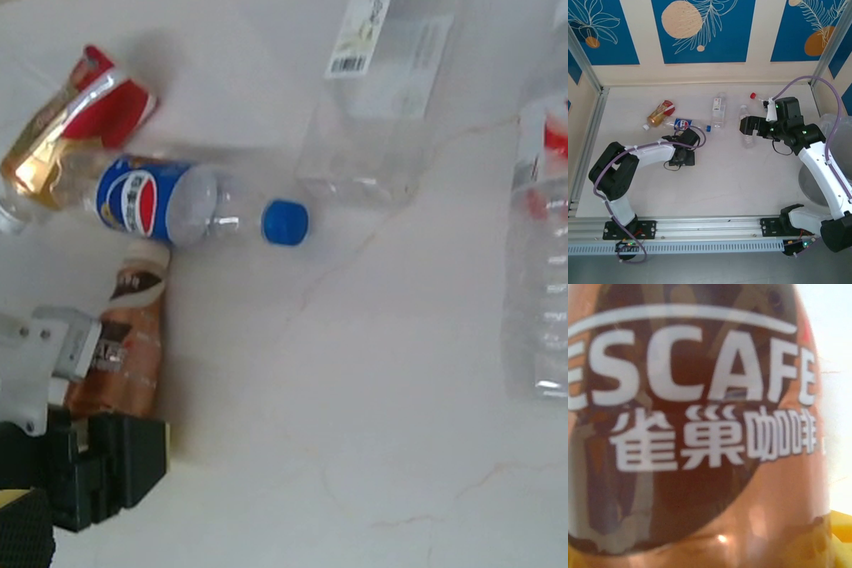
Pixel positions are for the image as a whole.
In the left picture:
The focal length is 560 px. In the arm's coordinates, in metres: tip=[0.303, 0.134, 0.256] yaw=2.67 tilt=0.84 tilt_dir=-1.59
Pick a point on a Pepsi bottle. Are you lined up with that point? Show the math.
Pepsi bottle: pixel (183, 206)
Going straight down, the gripper lands at: (513, 489)
Gap right in the image ~ -0.199 m
Gap up in the image ~ 0.187 m
Image right, in the arm's axes = (cos(yaw), sin(yaw)) = (cos(2.67), sin(2.67)) = (-0.891, 0.454)
Image up, in the arm's axes = (-sin(yaw), cos(yaw)) = (-0.454, -0.891)
Move = gap right * image right + gap up * image up = -0.199 * (-0.891, 0.454) + 0.187 * (-0.454, -0.891) = (0.092, -0.257) m
Goal = tip + move = (0.303, 0.134) + (0.092, -0.257) = (0.395, -0.123) m
Length of the move = sqrt(0.092**2 + (-0.257)**2) = 0.273 m
Lined up (within 0.02 m)? 0.273 >= 0.02, so no
